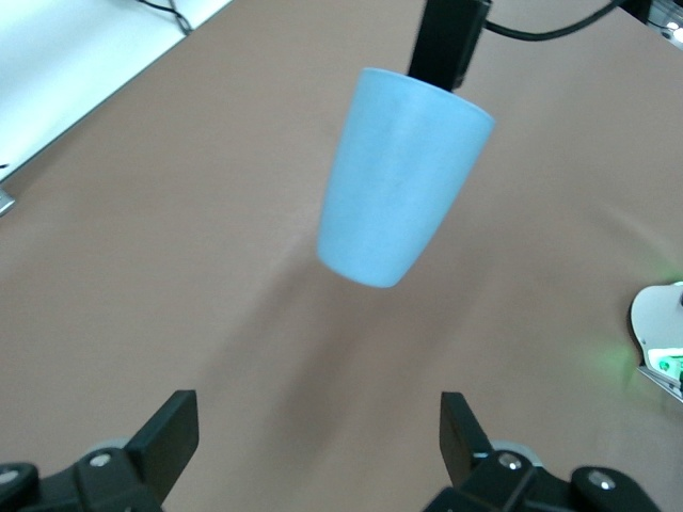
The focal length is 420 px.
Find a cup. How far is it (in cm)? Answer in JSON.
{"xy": [403, 176], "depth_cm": 28.0}
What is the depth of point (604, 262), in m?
0.748
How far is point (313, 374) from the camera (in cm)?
59.9
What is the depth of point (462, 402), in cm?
14.0
